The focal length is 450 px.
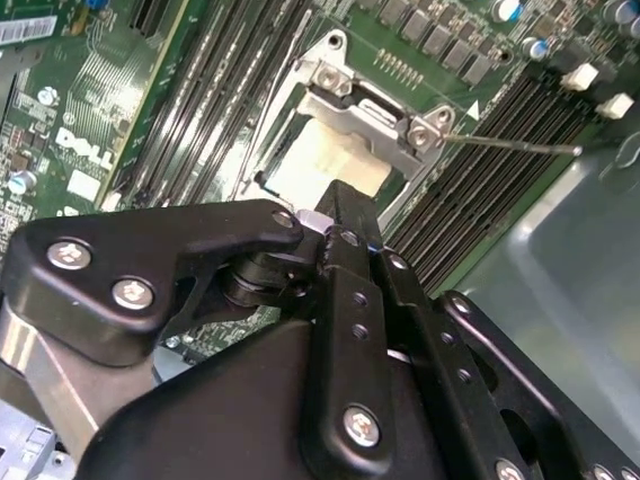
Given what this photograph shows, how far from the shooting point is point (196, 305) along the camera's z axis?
0.101m

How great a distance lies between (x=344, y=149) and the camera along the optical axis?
193 millimetres

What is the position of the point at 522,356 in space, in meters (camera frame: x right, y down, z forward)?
(0.050, 0.029, 0.111)

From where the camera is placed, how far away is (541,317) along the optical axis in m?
0.182

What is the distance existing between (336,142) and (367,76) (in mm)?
30

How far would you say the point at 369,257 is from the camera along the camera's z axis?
13.3 cm

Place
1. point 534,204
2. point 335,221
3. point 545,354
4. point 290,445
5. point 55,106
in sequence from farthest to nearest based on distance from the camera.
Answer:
point 534,204 > point 55,106 > point 545,354 > point 335,221 > point 290,445

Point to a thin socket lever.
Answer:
(514, 144)

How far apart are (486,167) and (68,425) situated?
0.190 meters

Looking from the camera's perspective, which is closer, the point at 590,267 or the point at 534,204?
the point at 590,267

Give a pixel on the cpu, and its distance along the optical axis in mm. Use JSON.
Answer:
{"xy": [318, 158], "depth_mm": 196}

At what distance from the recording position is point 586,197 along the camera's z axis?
0.196m

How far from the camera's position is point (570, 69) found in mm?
168

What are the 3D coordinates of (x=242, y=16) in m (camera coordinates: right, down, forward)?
(-0.030, -0.088, 0.173)

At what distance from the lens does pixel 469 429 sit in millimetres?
72

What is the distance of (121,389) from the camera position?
65 millimetres

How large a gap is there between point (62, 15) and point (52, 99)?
0.048 metres

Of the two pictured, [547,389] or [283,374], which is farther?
[547,389]

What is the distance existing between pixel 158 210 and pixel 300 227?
0.038 meters
